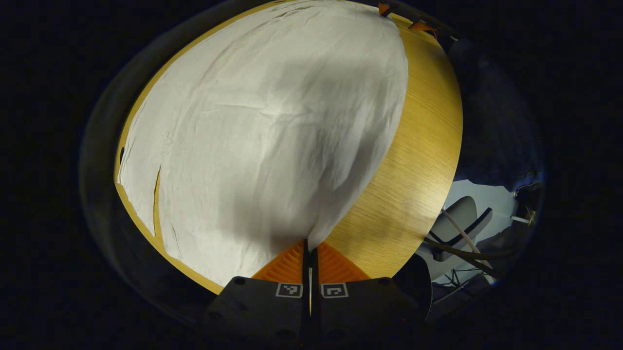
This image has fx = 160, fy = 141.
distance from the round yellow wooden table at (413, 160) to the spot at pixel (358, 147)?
approximately 61 millimeters
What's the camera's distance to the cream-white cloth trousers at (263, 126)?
approximately 132 millimeters
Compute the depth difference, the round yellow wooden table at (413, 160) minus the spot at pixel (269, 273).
approximately 52 millimeters
